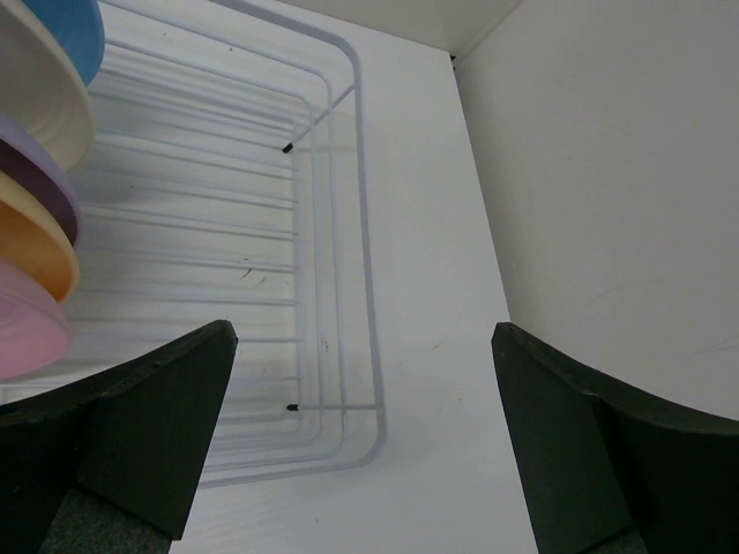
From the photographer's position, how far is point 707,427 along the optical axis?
61 mm

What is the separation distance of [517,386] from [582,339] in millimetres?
392

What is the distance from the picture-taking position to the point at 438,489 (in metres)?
0.412

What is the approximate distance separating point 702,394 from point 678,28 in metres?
0.317

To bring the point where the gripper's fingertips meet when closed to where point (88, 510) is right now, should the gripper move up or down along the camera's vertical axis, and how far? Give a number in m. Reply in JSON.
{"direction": "down", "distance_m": 0.023}

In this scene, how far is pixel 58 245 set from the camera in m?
0.199

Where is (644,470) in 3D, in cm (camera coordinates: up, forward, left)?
(-2.7, 6.1, -3.6)

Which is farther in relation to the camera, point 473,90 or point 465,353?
point 473,90

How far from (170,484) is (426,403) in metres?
0.344

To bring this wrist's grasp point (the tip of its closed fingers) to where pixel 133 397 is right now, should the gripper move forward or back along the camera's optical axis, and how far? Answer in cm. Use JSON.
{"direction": "back", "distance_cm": 5.6}

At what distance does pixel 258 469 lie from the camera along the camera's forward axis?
0.339 metres

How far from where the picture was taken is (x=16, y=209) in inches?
6.75

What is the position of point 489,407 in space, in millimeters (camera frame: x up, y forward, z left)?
(-139, 467, -113)

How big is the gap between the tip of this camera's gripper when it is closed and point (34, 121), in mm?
237

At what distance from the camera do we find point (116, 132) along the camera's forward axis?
0.348m

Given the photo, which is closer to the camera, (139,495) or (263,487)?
(139,495)

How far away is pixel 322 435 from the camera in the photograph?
14.60 inches

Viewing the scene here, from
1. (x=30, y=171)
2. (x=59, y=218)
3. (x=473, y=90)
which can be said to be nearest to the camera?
(x=30, y=171)

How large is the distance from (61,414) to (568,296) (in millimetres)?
483

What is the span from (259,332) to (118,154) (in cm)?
17.7

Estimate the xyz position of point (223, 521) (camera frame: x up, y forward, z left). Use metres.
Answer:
(-0.175, 0.318, 0.111)

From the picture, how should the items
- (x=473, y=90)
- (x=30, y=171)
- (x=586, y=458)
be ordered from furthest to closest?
1. (x=473, y=90)
2. (x=30, y=171)
3. (x=586, y=458)

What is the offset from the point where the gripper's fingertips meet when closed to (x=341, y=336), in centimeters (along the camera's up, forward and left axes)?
(-3.5, 24.3, 2.7)

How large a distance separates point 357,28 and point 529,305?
37.7 cm

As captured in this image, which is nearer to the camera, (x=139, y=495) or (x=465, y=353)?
(x=139, y=495)

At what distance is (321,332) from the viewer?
0.389 meters

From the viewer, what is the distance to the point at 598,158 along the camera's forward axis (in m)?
0.455
